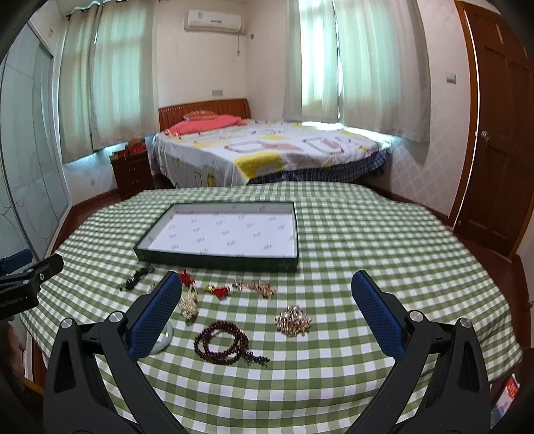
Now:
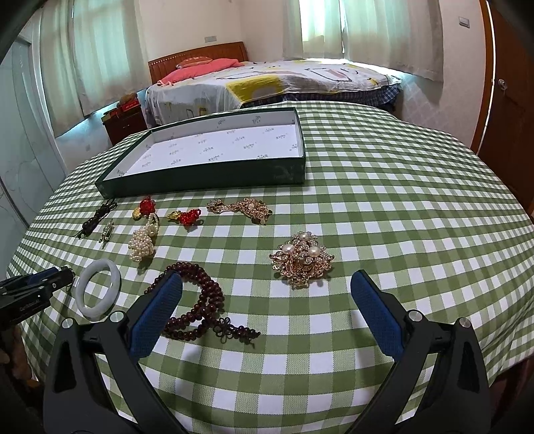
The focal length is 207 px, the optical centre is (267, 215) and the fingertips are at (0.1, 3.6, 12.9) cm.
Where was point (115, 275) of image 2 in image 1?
[170, 325]
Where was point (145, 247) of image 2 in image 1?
[193, 309]
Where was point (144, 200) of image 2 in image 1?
[181, 272]
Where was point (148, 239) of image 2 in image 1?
[194, 304]
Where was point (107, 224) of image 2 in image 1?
[150, 285]
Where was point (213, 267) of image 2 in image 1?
[240, 324]
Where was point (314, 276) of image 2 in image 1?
[300, 331]
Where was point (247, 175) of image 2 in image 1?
[258, 265]
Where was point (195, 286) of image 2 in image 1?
[231, 335]
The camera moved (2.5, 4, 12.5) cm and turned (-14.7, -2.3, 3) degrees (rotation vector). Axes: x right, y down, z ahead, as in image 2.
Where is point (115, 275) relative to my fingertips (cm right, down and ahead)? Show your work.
Match in image 1: (170, 325)
Lens distortion: too large to triangulate
Depth by eye ≈ 15.5 cm
Right of the camera ≈ -14.8 cm
Down from the camera ≈ 5.9 cm
Offset = (right, down, depth) − fingertips = (-14.8, 5.9, 15.5) − (0.1, 3.6, 12.9) = (-14.9, 2.3, 2.6) cm
Between the fingers? no
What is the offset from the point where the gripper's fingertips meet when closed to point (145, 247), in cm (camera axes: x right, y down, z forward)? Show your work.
Match in image 1: (193, 309)
Lens distortion: too large to triangulate
Depth by eye ≈ 16.8 cm
Right of the camera ≈ -11.5 cm
Down from the camera ≈ 3.0 cm
Offset = (right, down, depth) − fingertips = (-11.5, 3.0, 16.8) − (0.1, 3.6, 12.9) = (-11.6, -0.6, 3.9) cm
Between the fingers? no
